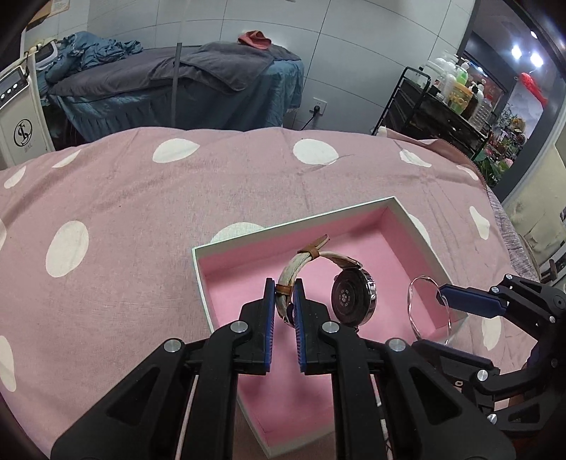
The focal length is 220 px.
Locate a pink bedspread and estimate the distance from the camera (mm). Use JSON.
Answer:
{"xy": [142, 198], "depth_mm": 202}

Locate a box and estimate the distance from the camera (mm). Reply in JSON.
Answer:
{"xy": [400, 209], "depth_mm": 197}

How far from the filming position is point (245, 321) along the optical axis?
3.23 inches

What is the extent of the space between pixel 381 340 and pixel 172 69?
818mm

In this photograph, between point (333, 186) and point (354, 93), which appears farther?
point (354, 93)

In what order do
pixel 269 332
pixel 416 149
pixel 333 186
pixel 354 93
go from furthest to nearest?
pixel 354 93, pixel 416 149, pixel 333 186, pixel 269 332

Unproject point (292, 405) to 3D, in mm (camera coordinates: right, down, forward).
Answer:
(7, 136, 126)

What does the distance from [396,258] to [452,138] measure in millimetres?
753

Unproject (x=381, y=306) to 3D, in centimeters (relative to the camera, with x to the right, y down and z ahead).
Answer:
(9.5, 7.5, 18.3)

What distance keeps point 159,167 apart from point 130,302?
16.6 centimetres

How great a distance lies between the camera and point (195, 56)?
497 mm

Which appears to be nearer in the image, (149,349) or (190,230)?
(149,349)

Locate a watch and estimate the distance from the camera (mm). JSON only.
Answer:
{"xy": [340, 287], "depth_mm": 141}

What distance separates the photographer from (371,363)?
0.063m

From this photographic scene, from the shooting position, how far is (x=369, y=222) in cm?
22.4

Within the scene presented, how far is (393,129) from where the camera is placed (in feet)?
2.596

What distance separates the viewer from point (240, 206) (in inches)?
8.72

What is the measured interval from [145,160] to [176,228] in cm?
12.5

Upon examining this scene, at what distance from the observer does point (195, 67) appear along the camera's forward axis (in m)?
0.484

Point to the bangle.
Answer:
(416, 308)

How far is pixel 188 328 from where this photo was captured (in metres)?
0.144
